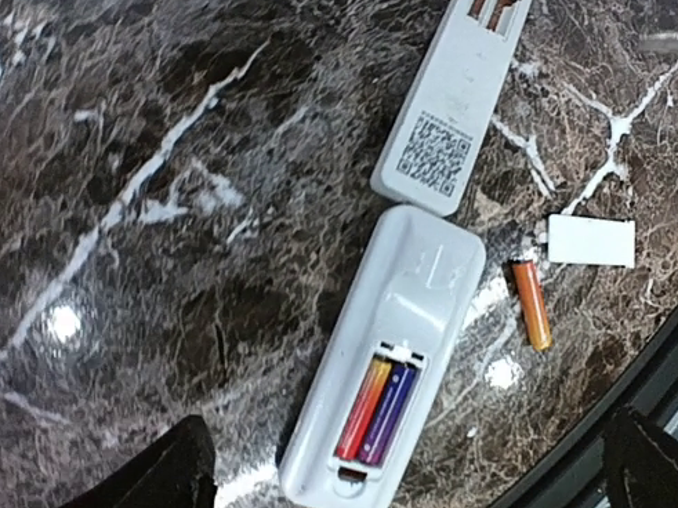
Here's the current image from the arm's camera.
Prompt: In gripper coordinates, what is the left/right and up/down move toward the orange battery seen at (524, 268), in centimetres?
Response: right 5.4 centimetres; down 3.0 centimetres

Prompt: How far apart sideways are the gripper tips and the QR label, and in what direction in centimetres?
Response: right 1.2 centimetres

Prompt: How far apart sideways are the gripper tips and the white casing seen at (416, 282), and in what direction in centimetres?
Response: right 0.4 centimetres

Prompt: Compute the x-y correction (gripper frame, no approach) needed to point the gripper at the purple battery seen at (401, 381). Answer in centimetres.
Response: left 0.2 centimetres; down 5.1 centimetres

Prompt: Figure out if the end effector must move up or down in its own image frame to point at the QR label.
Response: up

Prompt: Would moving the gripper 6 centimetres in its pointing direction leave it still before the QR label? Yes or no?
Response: yes

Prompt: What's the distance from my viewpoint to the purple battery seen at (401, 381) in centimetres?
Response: about 17.5 centimetres

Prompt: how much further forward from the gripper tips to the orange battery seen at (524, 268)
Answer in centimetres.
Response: about 11.7 centimetres

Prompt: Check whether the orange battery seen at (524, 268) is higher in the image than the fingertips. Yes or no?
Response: yes

